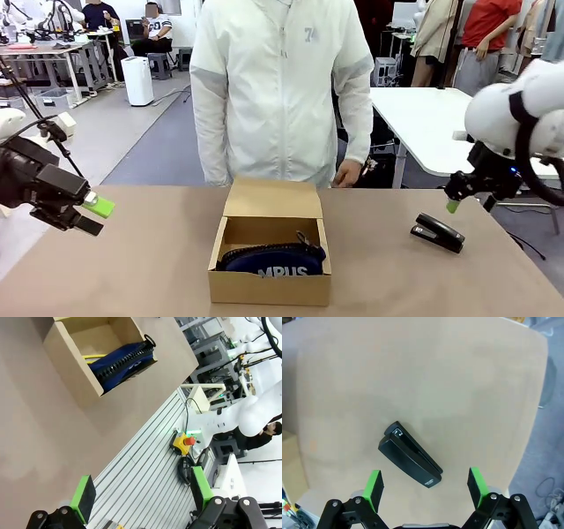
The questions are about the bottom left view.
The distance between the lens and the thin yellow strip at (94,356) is 16.8 inches.
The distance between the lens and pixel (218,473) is 100.4 inches.
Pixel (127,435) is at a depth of 18.3 inches.
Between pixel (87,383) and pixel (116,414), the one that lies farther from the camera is pixel (116,414).
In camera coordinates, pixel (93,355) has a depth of 16.8 inches.
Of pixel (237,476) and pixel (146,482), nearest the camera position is pixel (146,482).
